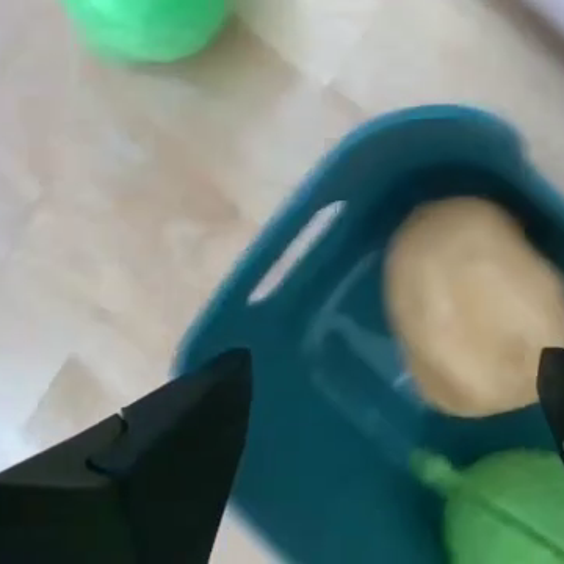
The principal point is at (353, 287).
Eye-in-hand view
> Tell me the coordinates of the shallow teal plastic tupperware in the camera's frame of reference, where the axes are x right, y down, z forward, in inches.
(-0.3, 2.3, 5.6)
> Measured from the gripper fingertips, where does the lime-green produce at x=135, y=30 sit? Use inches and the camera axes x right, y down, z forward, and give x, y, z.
(-2.7, -3.4, 1.0)
